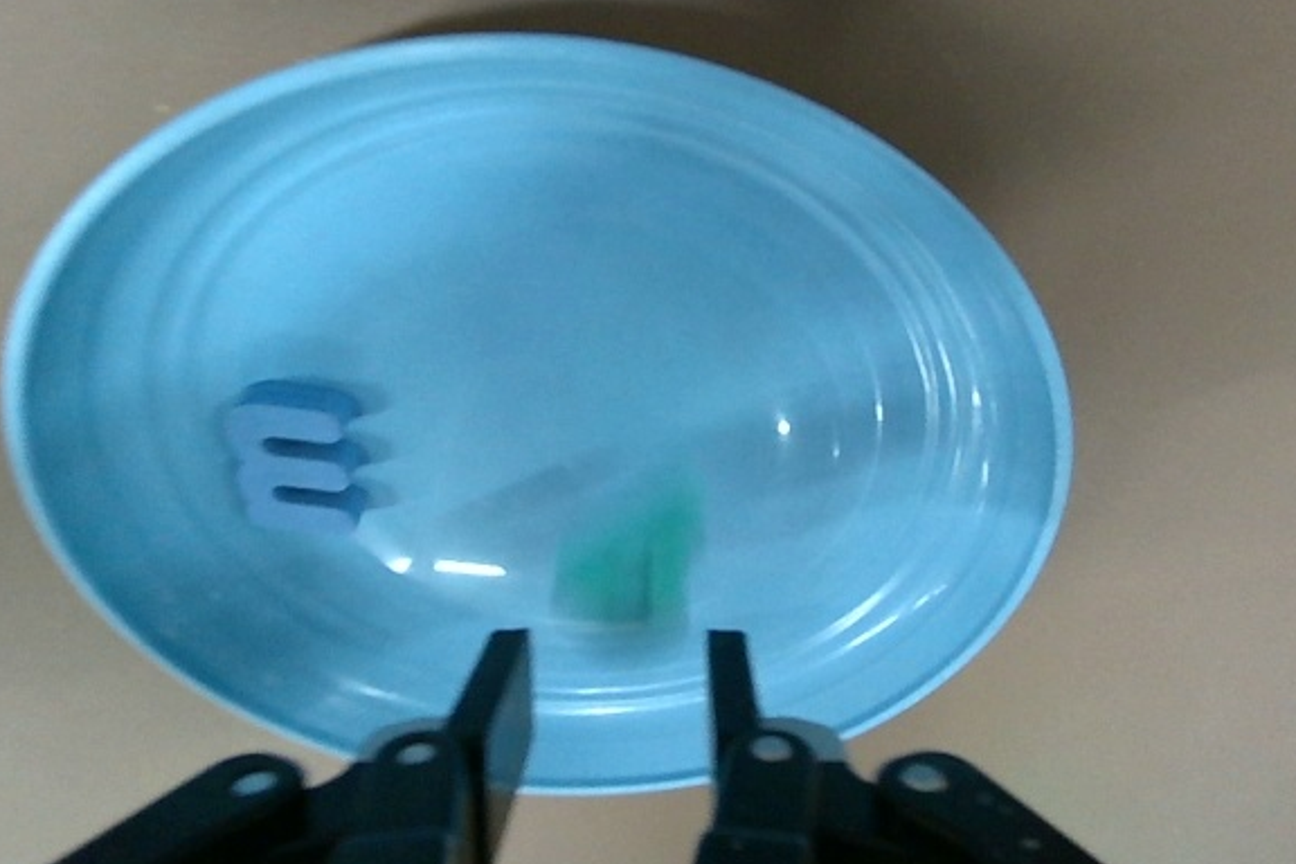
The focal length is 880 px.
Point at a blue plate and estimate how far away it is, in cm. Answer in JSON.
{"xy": [455, 338], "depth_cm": 16.8}
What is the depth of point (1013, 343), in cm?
15.5
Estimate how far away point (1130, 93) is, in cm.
14.8
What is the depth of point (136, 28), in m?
0.138
